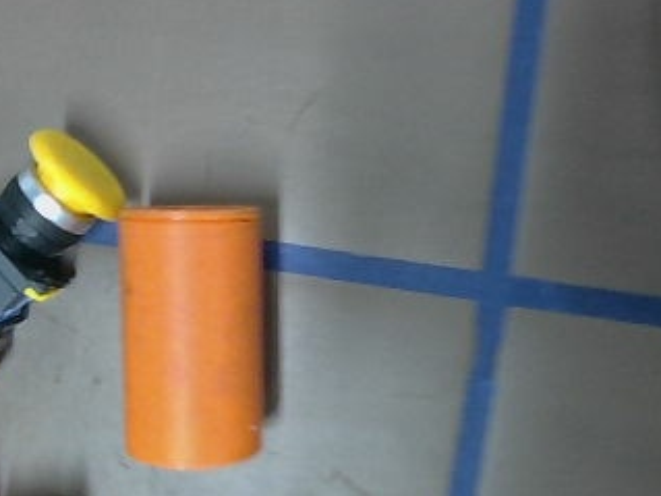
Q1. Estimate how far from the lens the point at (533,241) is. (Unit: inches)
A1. approximately 13 inches

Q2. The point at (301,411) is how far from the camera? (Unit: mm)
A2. approximately 335 millimetres

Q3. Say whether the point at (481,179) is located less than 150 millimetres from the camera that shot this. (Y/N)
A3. N

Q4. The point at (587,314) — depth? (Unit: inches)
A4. approximately 13 inches

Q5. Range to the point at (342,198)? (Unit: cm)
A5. approximately 33 centimetres

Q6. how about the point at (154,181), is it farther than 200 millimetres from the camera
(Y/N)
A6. Y

